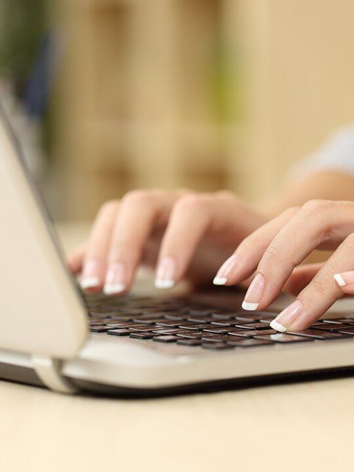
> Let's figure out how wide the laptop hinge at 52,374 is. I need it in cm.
1.0 cm or so.
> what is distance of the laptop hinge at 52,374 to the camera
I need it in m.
Estimated at 0.455 m.
